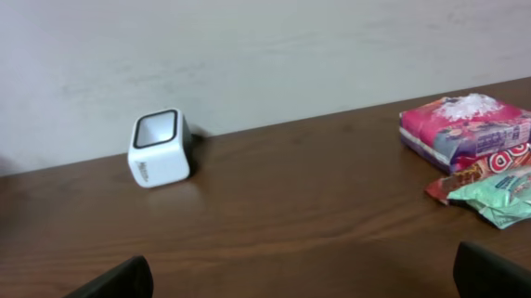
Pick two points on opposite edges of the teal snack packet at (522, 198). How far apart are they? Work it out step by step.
Physical size: about 4.9 cm
Opposite edges: (514, 169), (528, 218)
Size in pixels = sqrt((528 - 514)^2 + (218 - 169)^2) = 51 px
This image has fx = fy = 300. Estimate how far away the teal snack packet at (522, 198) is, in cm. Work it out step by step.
Depth = focal length * physical size / size in pixels = 300 * 4.9 / 51 = 28.8 cm
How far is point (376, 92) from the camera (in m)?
0.59
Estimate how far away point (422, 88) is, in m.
0.60
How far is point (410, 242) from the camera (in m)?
0.31
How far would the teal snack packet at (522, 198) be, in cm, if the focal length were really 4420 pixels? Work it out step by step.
Depth = focal length * physical size / size in pixels = 4420 * 4.9 / 51 = 424.7 cm
